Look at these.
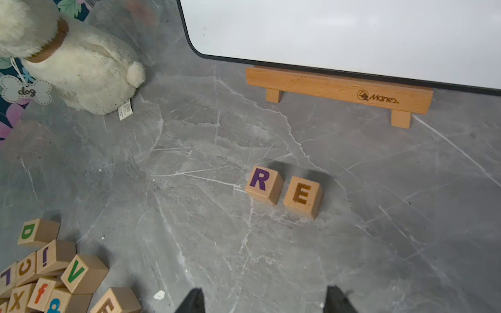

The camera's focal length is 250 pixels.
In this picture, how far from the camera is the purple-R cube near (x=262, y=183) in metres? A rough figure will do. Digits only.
0.26

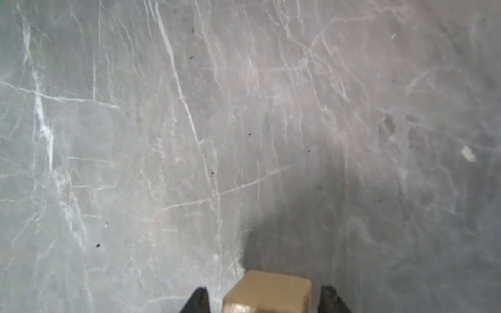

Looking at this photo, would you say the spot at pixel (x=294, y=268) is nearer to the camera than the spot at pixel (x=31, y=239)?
Yes

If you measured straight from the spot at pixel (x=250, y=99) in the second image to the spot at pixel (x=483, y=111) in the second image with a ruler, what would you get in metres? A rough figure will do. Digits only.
0.09

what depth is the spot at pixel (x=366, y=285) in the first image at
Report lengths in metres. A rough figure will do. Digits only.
0.22

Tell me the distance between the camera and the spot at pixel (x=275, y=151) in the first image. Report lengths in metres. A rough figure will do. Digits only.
0.31

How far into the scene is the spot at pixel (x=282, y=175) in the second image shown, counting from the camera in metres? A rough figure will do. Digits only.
0.11

